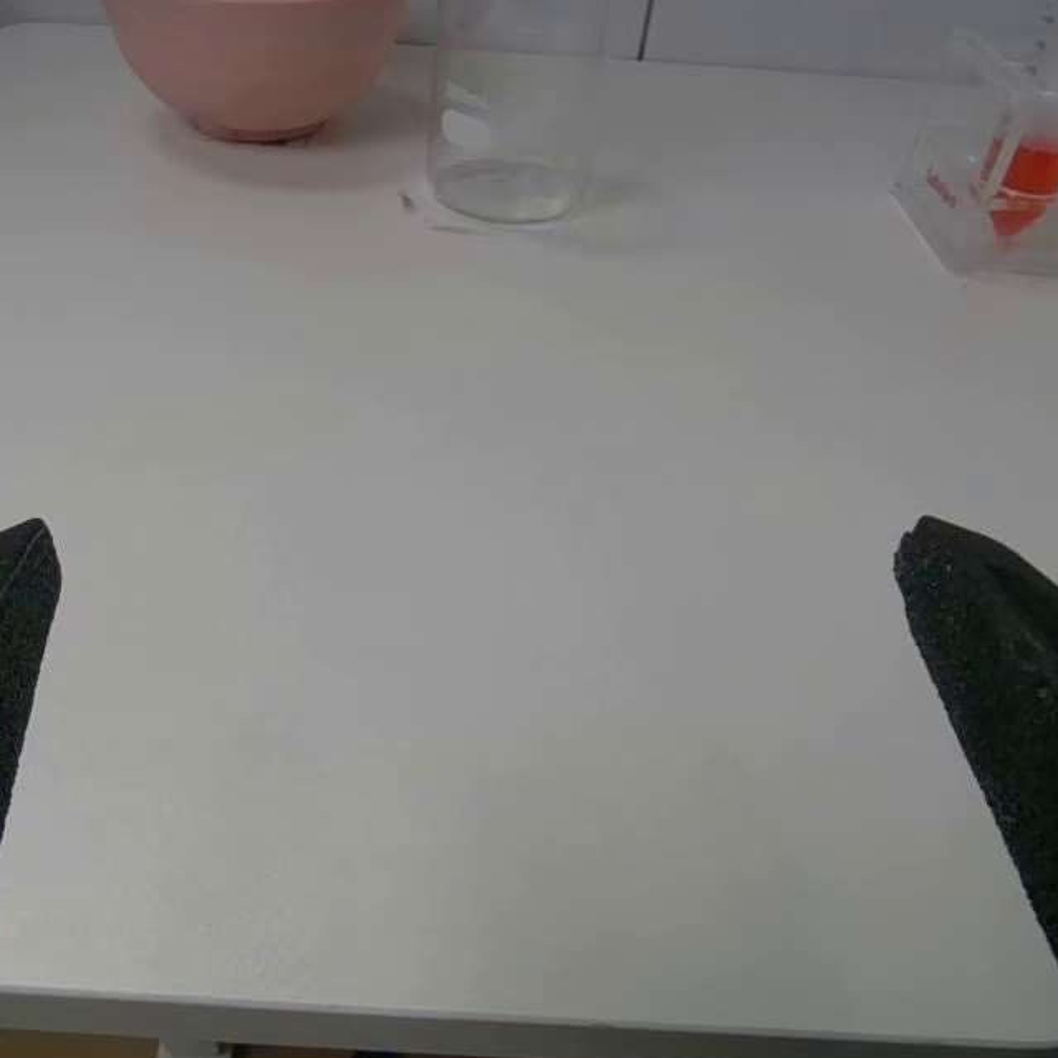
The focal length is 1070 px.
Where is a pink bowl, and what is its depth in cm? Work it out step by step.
Pixel: (259, 65)
Opposite edges: (133, 69), (381, 69)
Size in pixels = 381 - 133 = 248 px
Physical size ~ 11.6 cm
Depth = focal length * physical size / size in pixels = 1070 * 11.6 / 248 = 50.0 cm
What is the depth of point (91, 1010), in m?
0.219
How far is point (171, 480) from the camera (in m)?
0.332
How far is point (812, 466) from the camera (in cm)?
35.1
